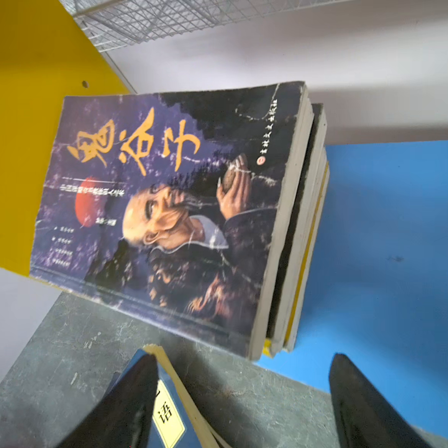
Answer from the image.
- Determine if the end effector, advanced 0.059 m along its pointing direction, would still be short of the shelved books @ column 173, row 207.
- yes
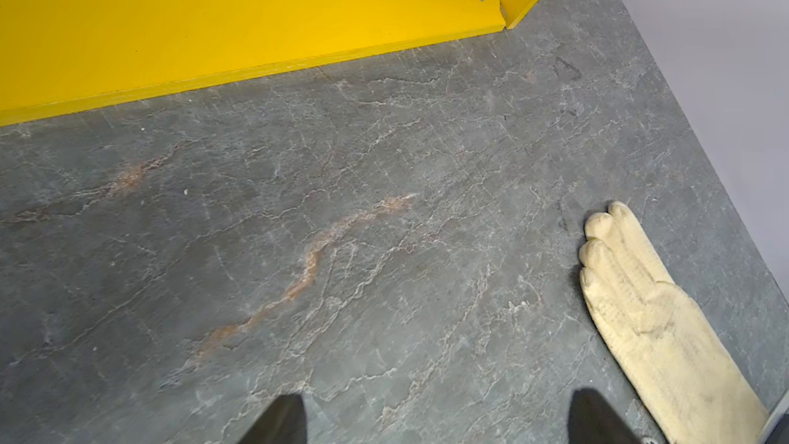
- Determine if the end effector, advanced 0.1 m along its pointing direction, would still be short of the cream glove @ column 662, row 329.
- yes
